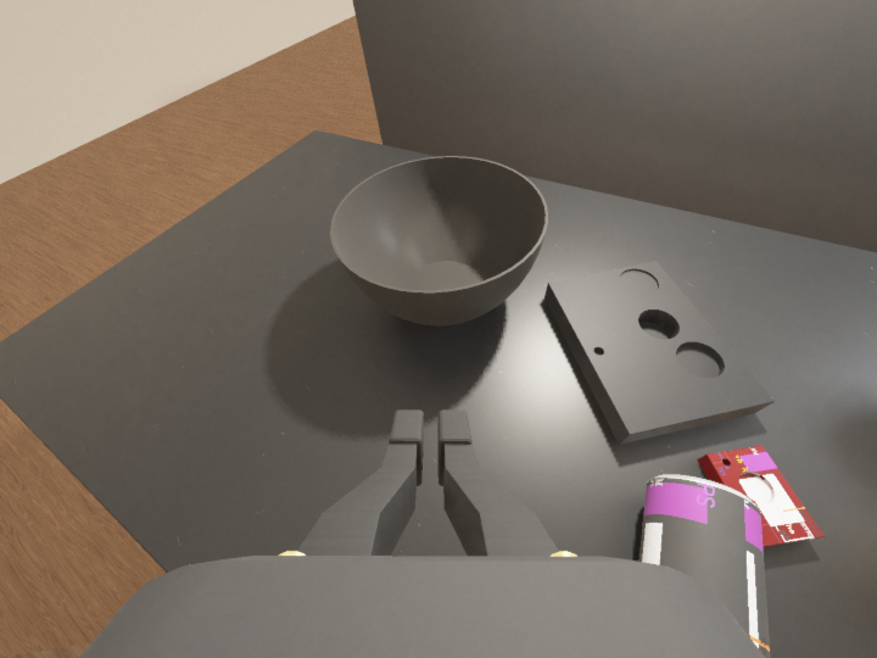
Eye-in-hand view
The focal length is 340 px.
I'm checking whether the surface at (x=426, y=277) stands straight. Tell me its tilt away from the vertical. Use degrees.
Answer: Around 90°
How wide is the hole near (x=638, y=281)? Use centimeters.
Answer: Around 5 cm
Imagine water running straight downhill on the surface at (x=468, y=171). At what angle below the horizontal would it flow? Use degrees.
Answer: Around 84°
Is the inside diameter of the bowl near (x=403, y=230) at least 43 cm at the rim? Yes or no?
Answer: No
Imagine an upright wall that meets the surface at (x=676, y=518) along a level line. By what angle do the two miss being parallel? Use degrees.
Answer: Around 45°
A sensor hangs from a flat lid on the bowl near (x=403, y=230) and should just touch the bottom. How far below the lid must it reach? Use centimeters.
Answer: Around 13 cm
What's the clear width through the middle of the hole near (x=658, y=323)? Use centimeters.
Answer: Around 4 cm
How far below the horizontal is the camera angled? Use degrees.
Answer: Around 54°
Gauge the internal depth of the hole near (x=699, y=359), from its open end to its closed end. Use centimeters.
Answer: Around 1 cm
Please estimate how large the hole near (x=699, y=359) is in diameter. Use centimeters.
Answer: Around 5 cm
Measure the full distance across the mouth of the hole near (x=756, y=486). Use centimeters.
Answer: Around 3 cm
